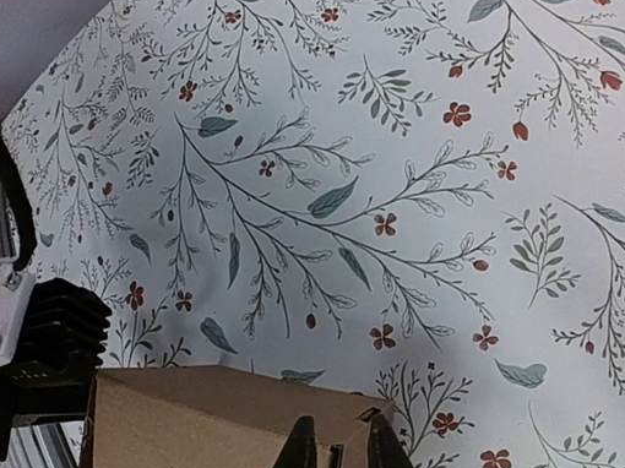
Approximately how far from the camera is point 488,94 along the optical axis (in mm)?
228

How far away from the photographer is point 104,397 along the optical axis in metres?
0.152

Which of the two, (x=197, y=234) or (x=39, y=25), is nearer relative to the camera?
(x=197, y=234)

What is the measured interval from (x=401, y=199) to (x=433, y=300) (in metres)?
0.060

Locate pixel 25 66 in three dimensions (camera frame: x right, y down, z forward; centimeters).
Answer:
(-38.8, -21.7, 43.8)

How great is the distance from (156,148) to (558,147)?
0.284m

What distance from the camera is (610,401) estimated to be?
0.548 ft

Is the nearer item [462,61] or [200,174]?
[462,61]

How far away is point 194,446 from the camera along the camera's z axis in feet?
0.437

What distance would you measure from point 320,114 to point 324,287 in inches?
4.38

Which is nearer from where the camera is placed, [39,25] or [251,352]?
[251,352]

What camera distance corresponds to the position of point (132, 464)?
140mm

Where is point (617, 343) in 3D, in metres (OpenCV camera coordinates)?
(0.158, 0.059, 0.173)

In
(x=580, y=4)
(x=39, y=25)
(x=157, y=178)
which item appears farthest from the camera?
(x=39, y=25)

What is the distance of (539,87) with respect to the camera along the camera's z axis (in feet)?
0.711

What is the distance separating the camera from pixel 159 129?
31.4cm

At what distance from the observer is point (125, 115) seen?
335 millimetres

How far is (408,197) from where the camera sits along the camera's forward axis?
0.232 m

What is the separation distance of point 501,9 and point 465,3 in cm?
2.6

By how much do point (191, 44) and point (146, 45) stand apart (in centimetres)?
6.1

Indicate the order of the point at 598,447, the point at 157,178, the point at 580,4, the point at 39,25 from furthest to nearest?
1. the point at 39,25
2. the point at 157,178
3. the point at 580,4
4. the point at 598,447

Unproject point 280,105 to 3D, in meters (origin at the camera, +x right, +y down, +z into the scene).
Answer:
(-0.023, -0.087, 0.277)

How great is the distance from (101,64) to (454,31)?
0.343m
